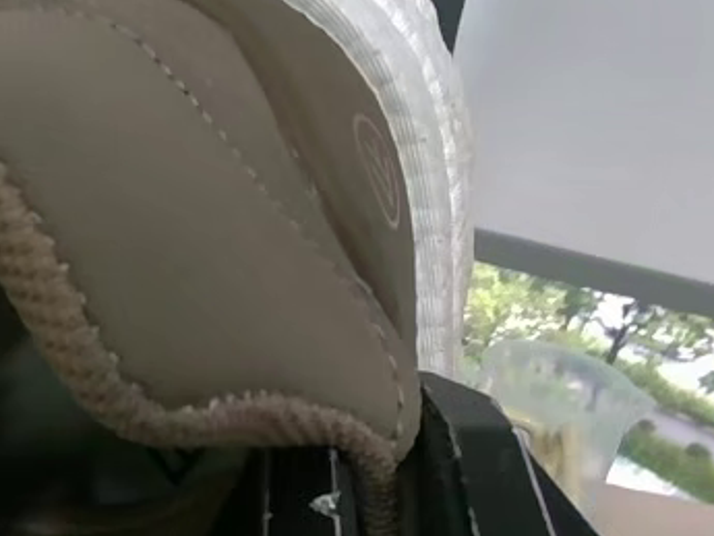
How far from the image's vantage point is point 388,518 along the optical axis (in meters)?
0.075

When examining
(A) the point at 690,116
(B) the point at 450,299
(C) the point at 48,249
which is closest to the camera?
(C) the point at 48,249

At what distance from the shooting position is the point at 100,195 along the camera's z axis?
61 mm

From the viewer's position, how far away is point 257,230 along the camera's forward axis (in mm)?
73

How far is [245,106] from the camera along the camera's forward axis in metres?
0.086

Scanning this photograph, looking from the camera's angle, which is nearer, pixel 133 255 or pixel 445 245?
pixel 133 255

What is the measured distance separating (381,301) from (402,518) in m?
0.030

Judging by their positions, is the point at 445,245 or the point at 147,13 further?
the point at 445,245

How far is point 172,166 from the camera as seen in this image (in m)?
0.069

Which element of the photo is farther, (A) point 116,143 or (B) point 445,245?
(B) point 445,245

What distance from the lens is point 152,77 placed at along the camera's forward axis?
0.244 ft

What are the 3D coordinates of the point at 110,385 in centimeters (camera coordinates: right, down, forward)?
(-1.8, 0.9, 5.8)

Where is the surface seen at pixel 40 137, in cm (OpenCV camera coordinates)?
(-2.4, -1.0, 6.0)

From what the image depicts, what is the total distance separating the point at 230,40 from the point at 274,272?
0.037m

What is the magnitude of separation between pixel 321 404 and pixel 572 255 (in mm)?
627

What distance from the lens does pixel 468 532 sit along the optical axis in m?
0.065

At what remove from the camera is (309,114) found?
102mm

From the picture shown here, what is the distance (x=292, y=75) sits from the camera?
0.340 ft

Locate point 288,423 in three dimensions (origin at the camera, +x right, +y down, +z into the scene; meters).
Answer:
(-0.006, 0.013, 0.067)

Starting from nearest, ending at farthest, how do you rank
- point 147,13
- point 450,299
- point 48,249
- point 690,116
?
point 48,249 → point 147,13 → point 450,299 → point 690,116

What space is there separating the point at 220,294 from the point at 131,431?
0.013 m

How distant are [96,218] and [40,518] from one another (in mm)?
49
